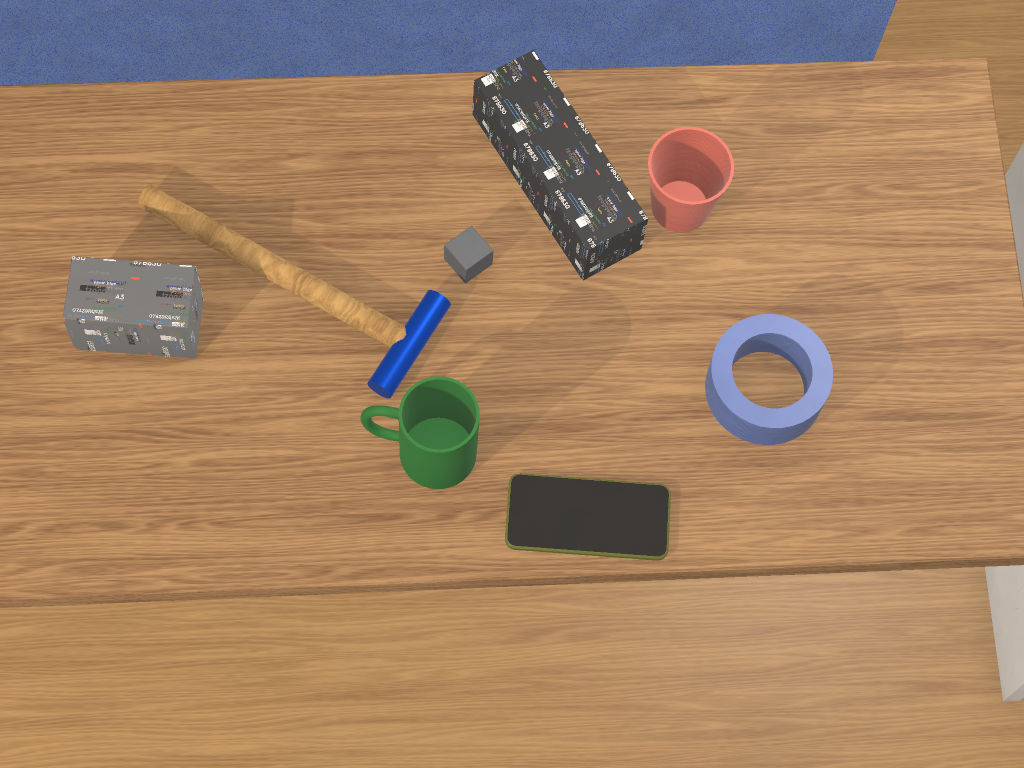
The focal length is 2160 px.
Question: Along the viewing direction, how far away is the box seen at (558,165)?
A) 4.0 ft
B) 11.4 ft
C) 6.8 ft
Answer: C

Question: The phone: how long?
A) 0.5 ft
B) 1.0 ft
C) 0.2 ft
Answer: A

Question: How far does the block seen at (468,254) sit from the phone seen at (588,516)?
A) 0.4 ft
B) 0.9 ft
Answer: B

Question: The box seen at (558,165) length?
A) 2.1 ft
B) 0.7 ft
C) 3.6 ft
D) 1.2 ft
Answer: B

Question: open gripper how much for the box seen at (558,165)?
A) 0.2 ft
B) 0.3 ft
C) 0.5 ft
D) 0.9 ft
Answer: B

